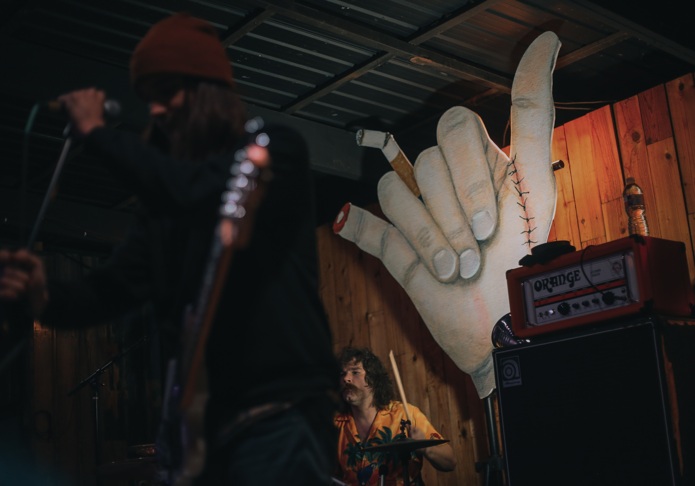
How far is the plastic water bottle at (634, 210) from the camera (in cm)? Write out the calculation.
Edges: (630, 177), (639, 234)
True size ≈ 25.4 cm
Size in pixels = √((639 − 630)² + (234 − 177)²) = 58 px
Focal length ≈ 700 px
Depth = focal length × true size ÷ size in pixels = 700 × 25.4 ÷ 58 = 306.6 cm
